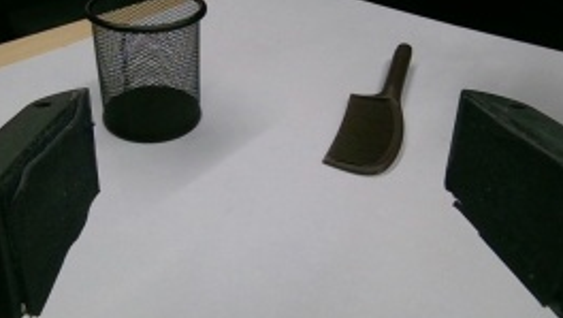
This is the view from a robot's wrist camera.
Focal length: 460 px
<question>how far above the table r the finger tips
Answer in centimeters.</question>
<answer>16.1 cm</answer>
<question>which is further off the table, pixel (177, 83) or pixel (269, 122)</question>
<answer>pixel (177, 83)</answer>
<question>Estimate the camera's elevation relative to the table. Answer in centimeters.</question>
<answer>22.2 cm</answer>
